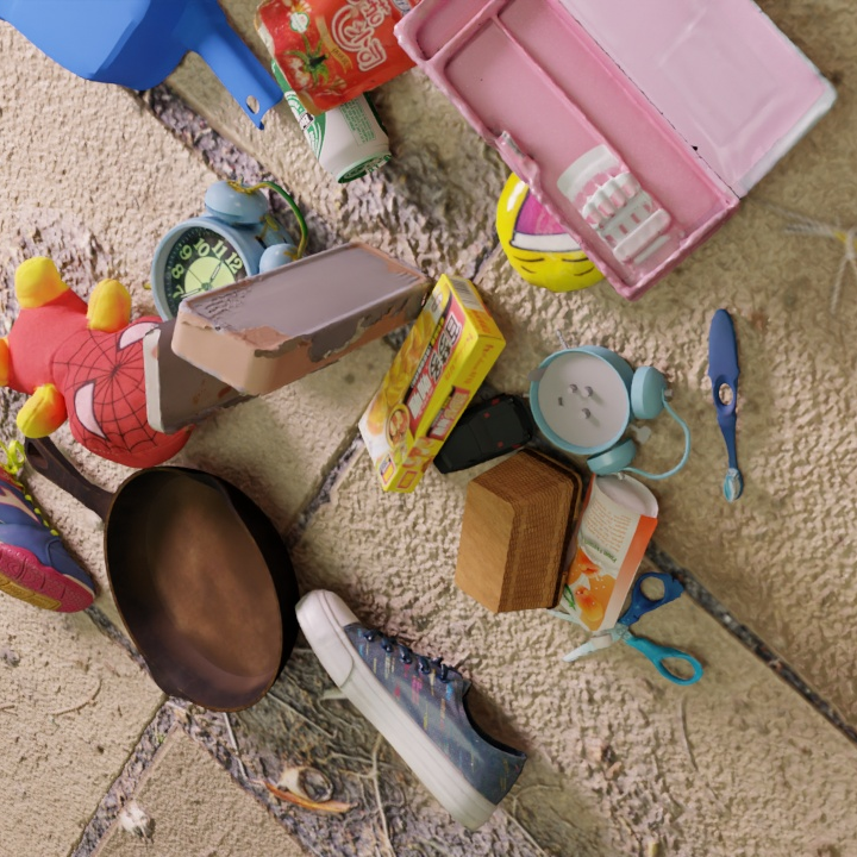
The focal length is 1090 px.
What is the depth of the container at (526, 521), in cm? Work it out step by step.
Edges: (521, 450), (520, 610)
Physical size across the line of sight ≈ 11.6 cm
Size in the image = √((521 − 520)² + (610 − 450)²) = 160 px
Distance = focal length × physical size / size in the image = 1090 × 11.6 / 160 = 79.0 cm
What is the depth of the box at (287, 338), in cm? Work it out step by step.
Edges: (146, 397), (430, 280)
Physical size across the line of sight ≈ 20.8 cm
Size in the image = √((430 − 146)² + (397 − 280)²) = 307 px
Distance = focal length × physical size / size in the image = 1090 × 20.8 / 307 = 73.9 cm
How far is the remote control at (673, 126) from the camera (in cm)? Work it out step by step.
Edges: (616, 66), (744, 192)
Physical size across the line of sight ≈ 11.3 cm
Size in the image = √((744 − 616)² + (192 − 66)²) = 180 px
Distance = focal length × physical size / size in the image = 1090 × 11.3 / 180 = 68.4 cm
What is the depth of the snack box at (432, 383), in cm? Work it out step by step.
Edges: (480, 295), (378, 481)
Physical size across the line of sight ≈ 15.5 cm
Size in the image = √((480 − 378)² + (481 − 295)²) = 212 px
Distance = focal length × physical size / size in the image = 1090 × 15.5 / 212 = 79.7 cm
